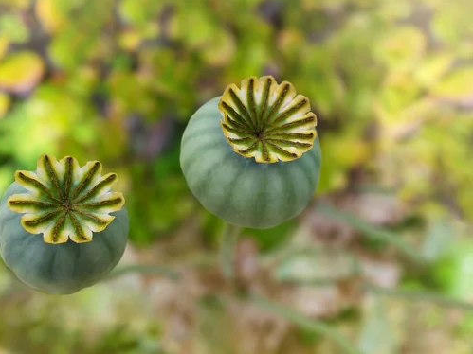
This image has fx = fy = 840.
### Quick question, how long is the green pod body at (244, 176)?
1.5 inches.

### Of the green pod body at (244, 176) and the green leaf at (17, 73), which has the smaller depth?
The green pod body.

### Determine the physical width of the star-shaped stigma disc at (65, 200).
1.2 inches.

### Set the gripper width for the larger green seed pod at (252, 153): how wide is it?
1.5 inches.

### Judging from the image, how far is the green pod body at (244, 176) from the green leaf at (17, 73)?
9.6 inches.

### Estimate, in the real 3D scene, the distance from the star-shaped stigma disc at (65, 200) to the larger green seed pod at (252, 153).
2.1 inches.

